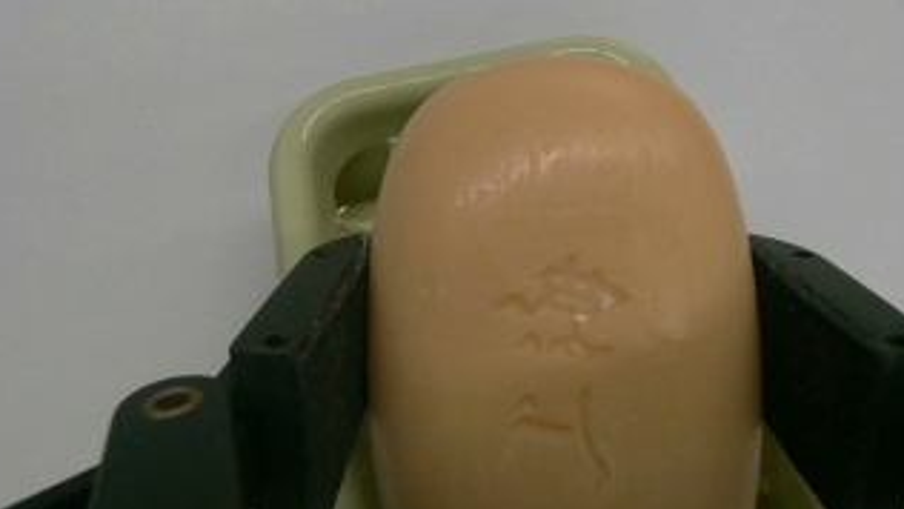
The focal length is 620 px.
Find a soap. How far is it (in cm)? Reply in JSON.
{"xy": [567, 421], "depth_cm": 7.4}
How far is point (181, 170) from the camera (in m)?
0.156
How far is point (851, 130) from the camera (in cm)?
16.1
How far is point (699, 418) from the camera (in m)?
0.076
